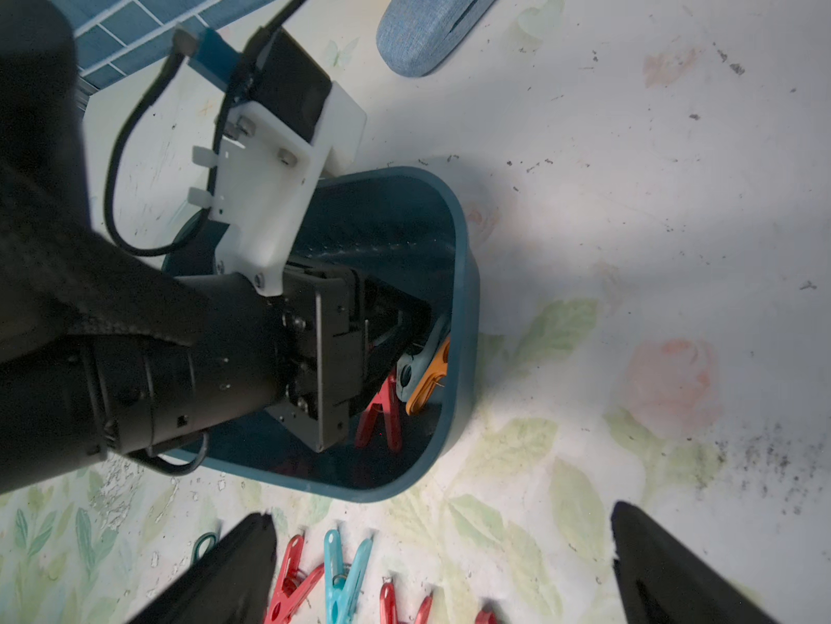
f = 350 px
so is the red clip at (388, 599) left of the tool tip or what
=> yes
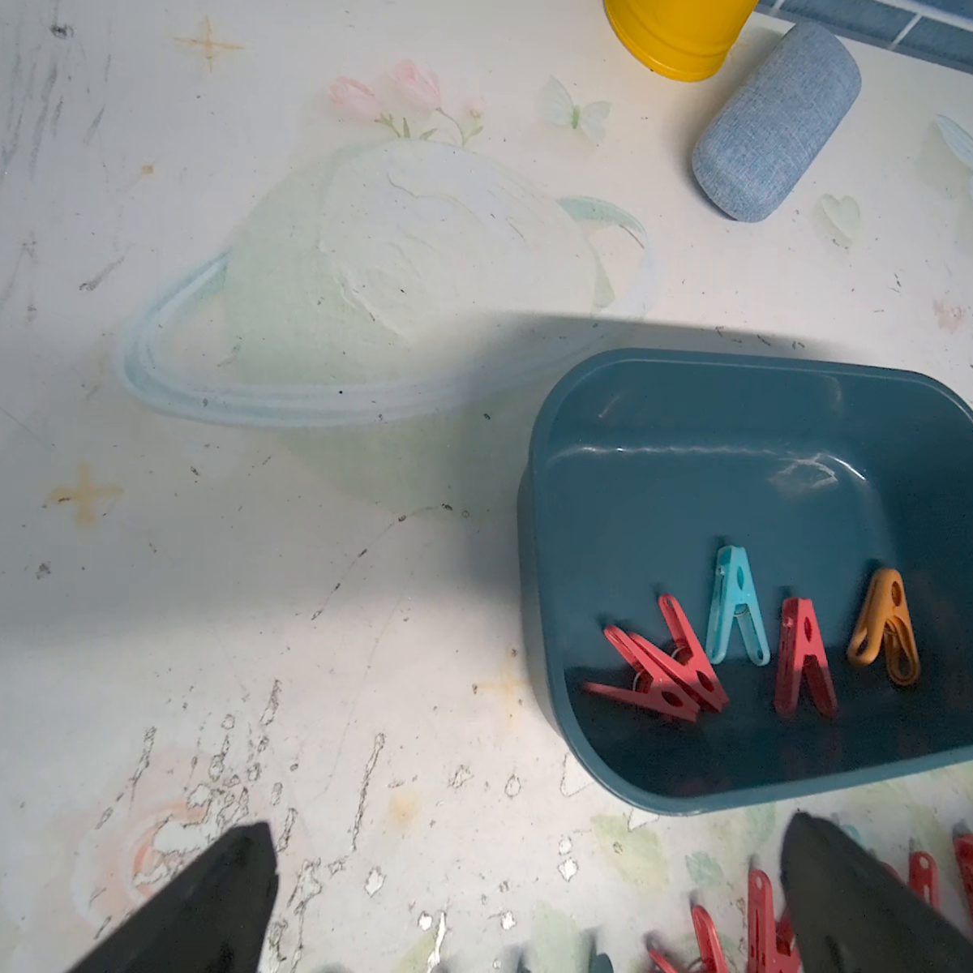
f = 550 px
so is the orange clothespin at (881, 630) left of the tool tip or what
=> no
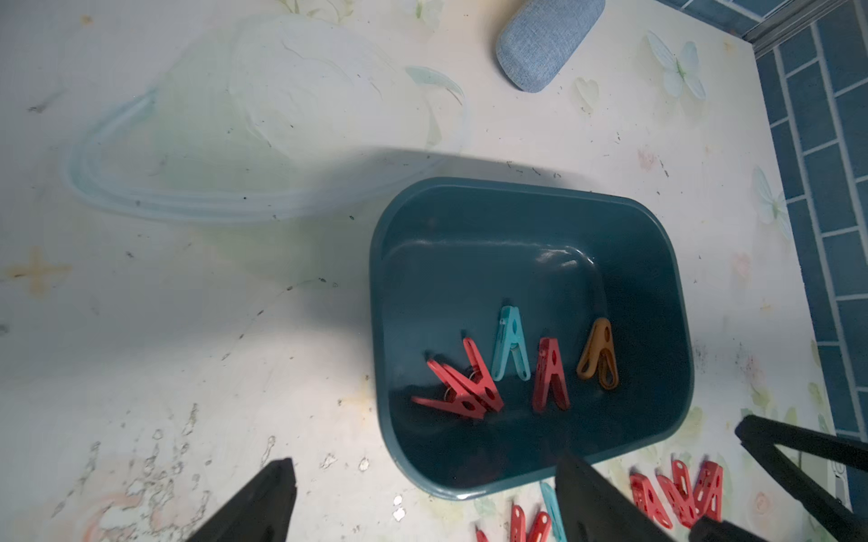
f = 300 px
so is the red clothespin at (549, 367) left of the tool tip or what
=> no
